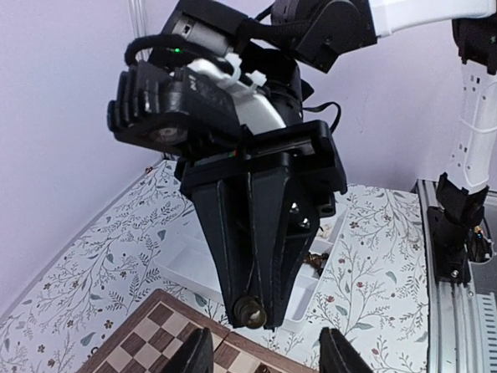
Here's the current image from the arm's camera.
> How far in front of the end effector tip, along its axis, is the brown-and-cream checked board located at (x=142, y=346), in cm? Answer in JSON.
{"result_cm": 14.6}
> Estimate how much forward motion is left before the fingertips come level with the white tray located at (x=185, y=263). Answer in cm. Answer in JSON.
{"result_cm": 32.3}
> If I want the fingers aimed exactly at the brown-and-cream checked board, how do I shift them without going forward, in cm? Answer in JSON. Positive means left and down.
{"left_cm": 16.9, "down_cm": 23.9}
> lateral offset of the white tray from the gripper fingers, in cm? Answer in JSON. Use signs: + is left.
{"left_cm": 14.3}
